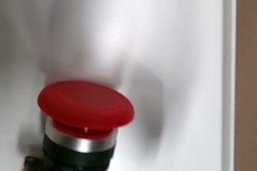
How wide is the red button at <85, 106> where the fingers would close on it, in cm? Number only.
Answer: 3.8
